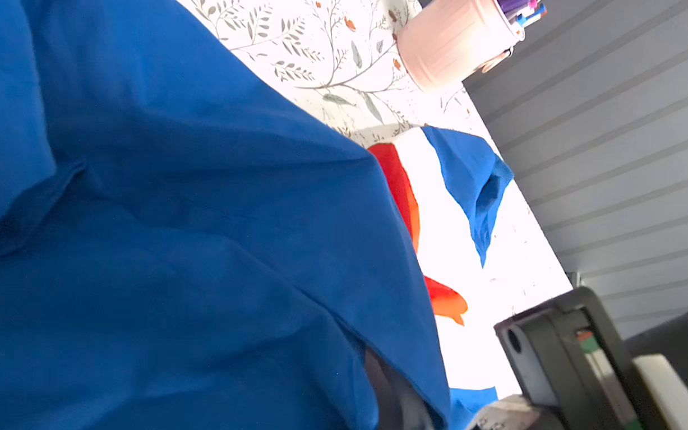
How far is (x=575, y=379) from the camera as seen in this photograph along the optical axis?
3.87 inches

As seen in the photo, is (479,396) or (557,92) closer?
(479,396)

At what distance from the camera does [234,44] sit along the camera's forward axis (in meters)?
0.28

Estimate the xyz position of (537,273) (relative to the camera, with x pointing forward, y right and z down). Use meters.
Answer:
(0.548, 0.291, 0.083)

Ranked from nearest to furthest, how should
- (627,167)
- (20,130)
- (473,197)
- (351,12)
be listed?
1. (20,130)
2. (473,197)
3. (351,12)
4. (627,167)

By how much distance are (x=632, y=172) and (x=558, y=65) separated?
199 millimetres

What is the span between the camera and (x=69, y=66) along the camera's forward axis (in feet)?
0.52

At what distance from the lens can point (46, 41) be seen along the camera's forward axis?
15.5 centimetres

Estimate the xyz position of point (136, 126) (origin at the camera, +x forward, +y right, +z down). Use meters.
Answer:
(0.160, -0.084, -0.033)

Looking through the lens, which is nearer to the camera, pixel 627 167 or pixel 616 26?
pixel 616 26

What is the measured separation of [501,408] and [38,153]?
0.18 metres

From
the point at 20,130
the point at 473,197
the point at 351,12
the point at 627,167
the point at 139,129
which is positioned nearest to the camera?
the point at 20,130

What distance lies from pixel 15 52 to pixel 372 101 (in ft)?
0.94

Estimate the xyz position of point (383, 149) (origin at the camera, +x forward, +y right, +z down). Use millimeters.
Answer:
(324, 34, -51)

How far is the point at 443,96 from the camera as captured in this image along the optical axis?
50.8 centimetres

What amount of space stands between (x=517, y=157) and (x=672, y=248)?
28.4cm

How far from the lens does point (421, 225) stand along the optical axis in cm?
32.0

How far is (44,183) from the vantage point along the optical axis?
0.14 meters

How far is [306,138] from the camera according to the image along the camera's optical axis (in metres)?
0.16

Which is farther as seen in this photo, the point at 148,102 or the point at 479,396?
the point at 479,396

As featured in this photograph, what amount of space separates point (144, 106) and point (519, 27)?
386 millimetres

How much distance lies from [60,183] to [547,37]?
0.62 meters

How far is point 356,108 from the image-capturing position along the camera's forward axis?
359 mm
